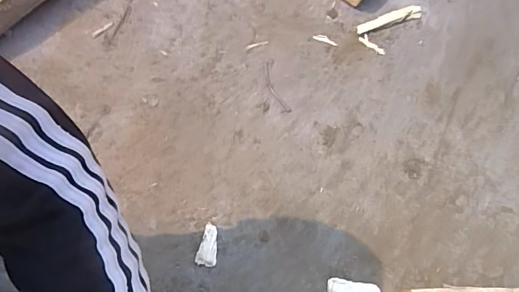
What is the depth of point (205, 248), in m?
0.515
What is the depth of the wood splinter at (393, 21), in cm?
58.6
